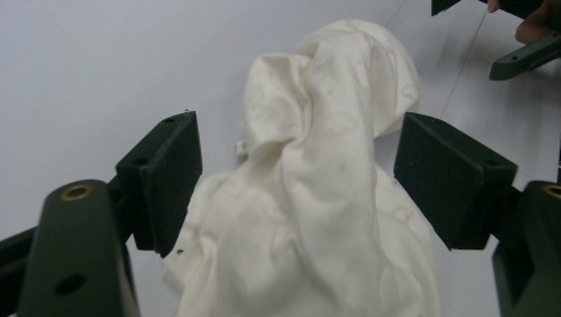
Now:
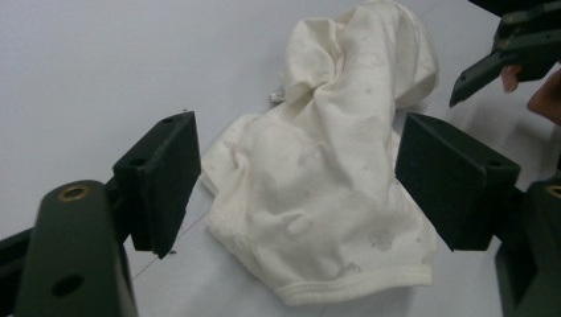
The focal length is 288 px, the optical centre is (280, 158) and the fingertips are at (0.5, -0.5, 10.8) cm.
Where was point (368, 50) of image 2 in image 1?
[336, 110]
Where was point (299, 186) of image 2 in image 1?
[273, 291]
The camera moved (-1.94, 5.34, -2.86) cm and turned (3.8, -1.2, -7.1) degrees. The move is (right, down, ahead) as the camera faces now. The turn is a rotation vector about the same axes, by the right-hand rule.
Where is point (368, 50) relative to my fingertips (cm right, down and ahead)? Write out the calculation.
Match in image 1: (336, 110)
Lens distortion: small
With the camera's turn undone = (336, 110) rotated by (-3.8, 1.2, 7.1) degrees = (346, 137)
Disparity in y = 137 − 50 = 87 px
Pixels from centre = 137 − 158 = -21 px
Depth = (focal length × move down − pixels from centre × move ahead) / disparity = (288 × 5.34 − (-21) × (-2.86)) / 87 = (1537.92 − 60.06) / 87 = 1477.86 / 87 = 17.0 cm
Right of the camera = (x − centre x) × depth / focal length = (368 − 280) × 17.0 / 288 = 5.2 cm
Down from the camera = (y − centre y) × depth / focal length = (50 − 158) × 17.0 / 288 = -6.4 cm
Offset = (right, down, depth) − fingertips = (5.2, -6.4, 17.0) − (0.5, -0.5, 10.8) = (4.7, -5.9, 6.2) cm
Between the fingers? no
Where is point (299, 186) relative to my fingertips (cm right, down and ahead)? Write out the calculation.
Match in image 1: (273, 291)
Lens distortion: small
With the camera's turn undone = (273, 291) rotated by (-3.8, 1.2, 7.1) degrees = (261, 313)
Disparity in y = 313 − 186 = 127 px
Pixels from centre = 313 − 158 = 155 px
Depth = (focal length × move down − pixels from centre × move ahead) / disparity = (288 × 5.34 − 155 × (-2.86)) / 127 = (1537.92 − (-443.3)) / 127 = 1981.22 / 127 = 15.6 cm
Right of the camera = (x − centre x) × depth / focal length = (299 − 280) × 15.6 / 288 = 1.0 cm
Down from the camera = (y − centre y) × depth / focal length = (186 − 158) × 15.6 / 288 = 1.5 cm
Offset = (right, down, depth) − fingertips = (1.0, 1.5, 15.6) − (0.5, -0.5, 10.8) = (0.5, 2.0, 4.8) cm
Between the fingers? no
